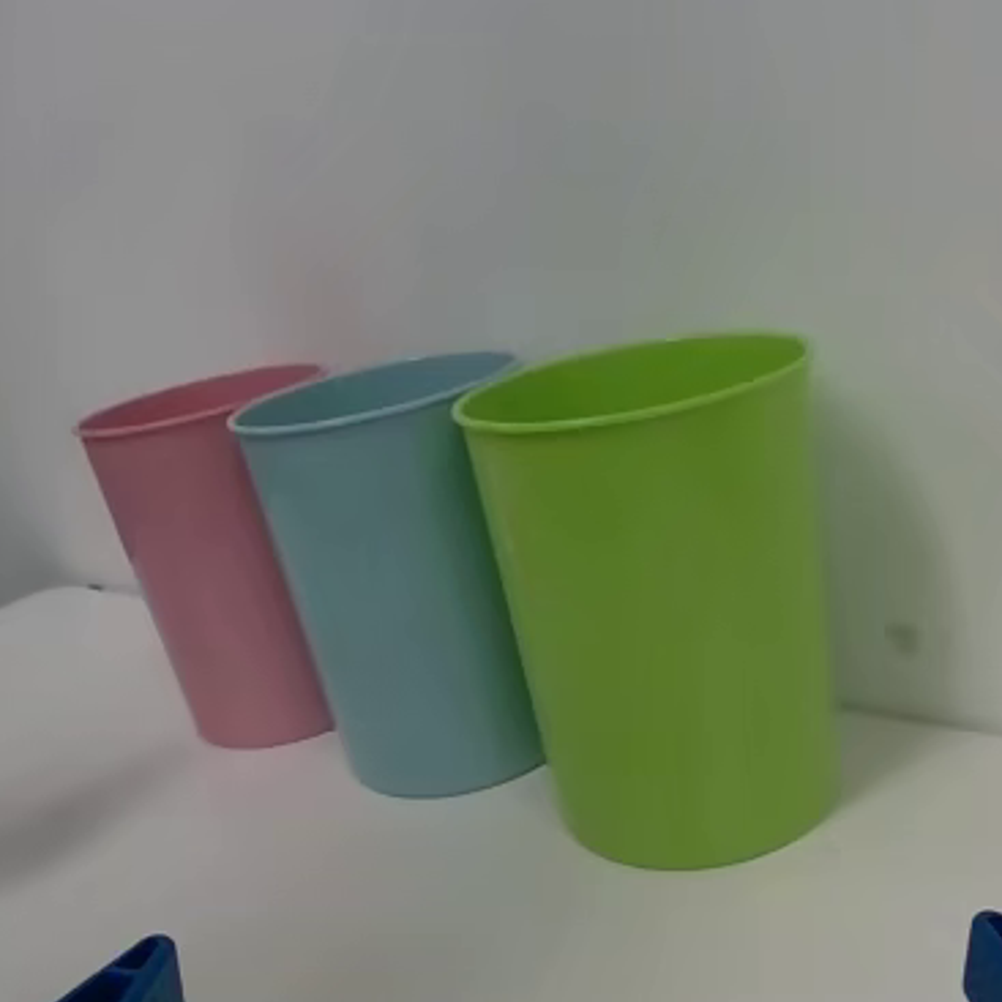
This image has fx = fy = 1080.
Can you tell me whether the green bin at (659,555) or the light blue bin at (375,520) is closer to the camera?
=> The nearer one is the green bin.
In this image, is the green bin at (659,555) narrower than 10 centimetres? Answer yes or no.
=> no
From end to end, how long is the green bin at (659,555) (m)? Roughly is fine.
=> 0.27 metres end to end.
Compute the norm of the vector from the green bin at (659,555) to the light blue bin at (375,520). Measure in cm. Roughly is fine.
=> Roughly 17 centimetres in a straight line.
